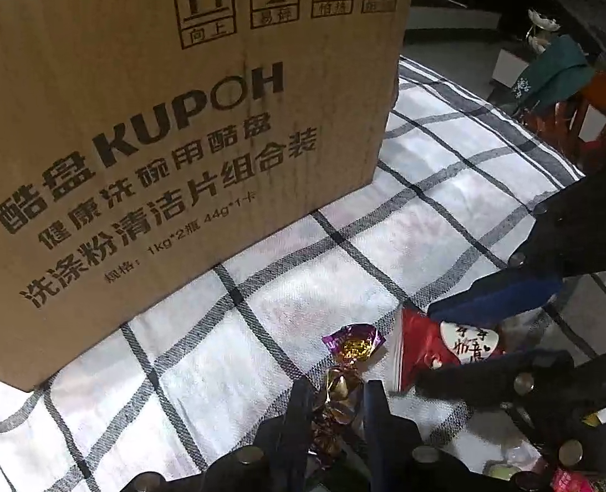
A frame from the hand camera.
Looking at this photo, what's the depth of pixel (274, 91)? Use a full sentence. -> Pixel (274, 91) lies at roughly 11.2 centimeters from the camera.
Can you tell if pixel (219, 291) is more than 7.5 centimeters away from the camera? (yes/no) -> yes
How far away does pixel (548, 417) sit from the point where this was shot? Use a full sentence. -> Pixel (548, 417) sits 6.6 centimeters from the camera.
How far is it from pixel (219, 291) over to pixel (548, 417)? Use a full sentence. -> Pixel (219, 291) and pixel (548, 417) are 14.4 centimeters apart.
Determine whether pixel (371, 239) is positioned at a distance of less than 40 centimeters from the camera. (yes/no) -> yes
